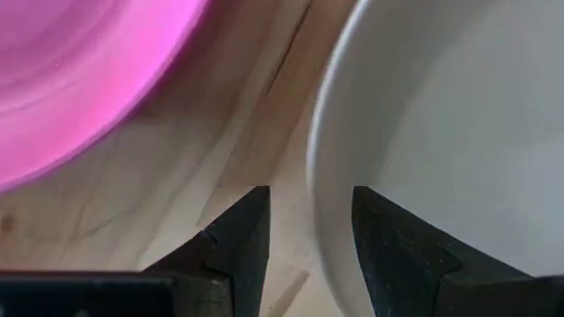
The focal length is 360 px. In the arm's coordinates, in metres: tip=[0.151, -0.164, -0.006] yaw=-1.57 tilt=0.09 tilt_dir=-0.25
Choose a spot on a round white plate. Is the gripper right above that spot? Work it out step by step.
Round white plate: pixel (473, 120)
Where the gripper would land: (316, 202)
Offset right in the picture ≈ 0.051 m
Offset up in the picture ≈ 0.023 m
Picture right, in the arm's axes = (cos(yaw), sin(yaw)) = (cos(-1.57), sin(-1.57)) = (0.001, -1.000)
Picture up, in the arm's axes = (-sin(yaw), cos(yaw)) = (1.000, 0.001)
Move = offset right * picture right + offset up * picture up = 0.051 * (0.001, -1.000) + 0.023 * (1.000, 0.001) = (0.023, -0.051) m
Target = tip + move = (0.151, -0.164) + (0.023, -0.051) = (0.174, -0.215) m
Distance to move = sqrt(0.023^2 + (-0.051)^2) = 0.056 m
Lined up (within 0.02 m)? 0.056 >= 0.02, so no
